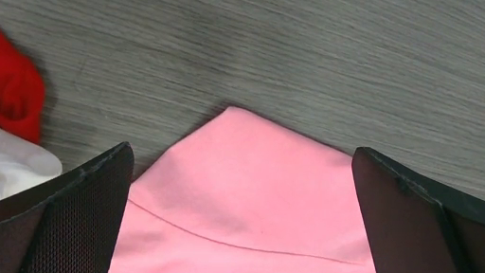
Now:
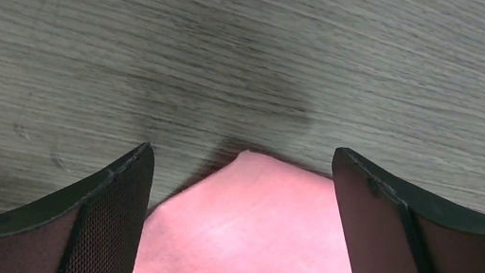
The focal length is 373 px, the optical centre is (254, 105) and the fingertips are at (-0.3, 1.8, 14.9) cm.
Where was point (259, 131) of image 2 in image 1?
[241, 93]
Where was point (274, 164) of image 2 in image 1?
[253, 118]
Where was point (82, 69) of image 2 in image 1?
[121, 44]
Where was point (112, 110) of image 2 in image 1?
[139, 73]
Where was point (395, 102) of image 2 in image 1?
[341, 76]
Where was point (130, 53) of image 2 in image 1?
[153, 34]
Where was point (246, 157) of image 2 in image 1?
[232, 112]
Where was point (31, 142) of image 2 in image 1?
[83, 95]
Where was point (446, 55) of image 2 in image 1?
[376, 42]
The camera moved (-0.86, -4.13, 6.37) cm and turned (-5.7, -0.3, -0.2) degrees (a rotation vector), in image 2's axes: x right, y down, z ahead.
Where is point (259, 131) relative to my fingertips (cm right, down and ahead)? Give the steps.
In image 1: (241, 93)
Lens distortion: small
Corrected for the turn = (241, 93) rotated by (5.7, 0.3, 0.2) degrees = (243, 56)
Parallax in y = 56 − 131 = -75 px
Pixels from centre = 56 − 105 = -49 px
Depth = (focal length × move down − pixels from centre × move ahead) ÷ parallax = (373 × (-4.13) − (-49) × 6.37) ÷ (-75) = (-1540.49 − (-312.13)) ÷ (-75) = -1228.36 ÷ (-75) = 16.4 cm
Right of the camera = (x − centre x) × depth ÷ focal length = (259 − 254) × 16.4 ÷ 373 = 0.2 cm
Down from the camera = (y − centre y) × depth ÷ focal length = (131 − 105) × 16.4 ÷ 373 = 1.1 cm
From the fingertips = (right, down, depth) − fingertips = (0.2, 1.1, 16.4) − (-0.3, 1.8, 14.9) = (0.5, -0.7, 1.5) cm
Would the fingertips close on that exact spot? maybe
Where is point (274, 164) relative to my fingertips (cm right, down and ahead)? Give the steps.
In image 1: (253, 118)
Lens distortion: small
Corrected for the turn = (253, 118) rotated by (5.7, 0.3, 0.2) degrees = (255, 81)
Parallax in y = 81 − 164 = -83 px
Pixels from centre = 81 − 105 = -24 px
Depth = (focal length × move down − pixels from centre × move ahead) ÷ parallax = (373 × (-4.13) − (-24) × 6.37) ÷ (-83) = (-1540.49 − (-152.88)) ÷ (-83) = -1387.61 ÷ (-83) = 16.7 cm
Right of the camera = (x − centre x) × depth ÷ focal length = (274 − 254) × 16.7 ÷ 373 = 0.9 cm
Down from the camera = (y − centre y) × depth ÷ focal length = (164 − 105) × 16.7 ÷ 373 = 2.6 cm
From the fingertips = (right, down, depth) − fingertips = (0.9, 2.6, 16.7) − (-0.3, 1.8, 14.9) = (1.2, 0.8, 1.8) cm
Would the fingertips close on that exact spot? no
